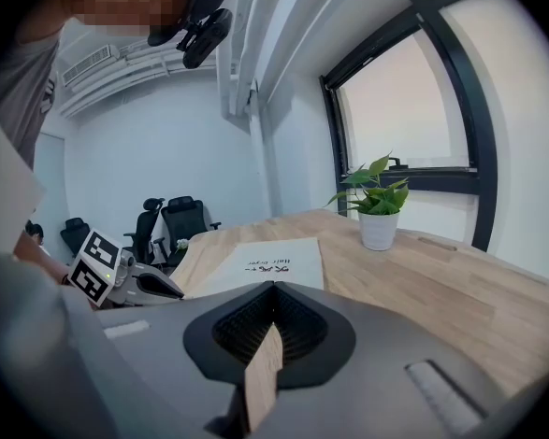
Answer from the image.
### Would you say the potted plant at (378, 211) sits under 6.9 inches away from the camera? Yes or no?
No.

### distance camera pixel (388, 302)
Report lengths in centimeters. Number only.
16.5

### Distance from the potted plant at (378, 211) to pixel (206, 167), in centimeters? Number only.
197.0

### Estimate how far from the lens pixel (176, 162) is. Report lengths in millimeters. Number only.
1594

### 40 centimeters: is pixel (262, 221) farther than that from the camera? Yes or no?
Yes.

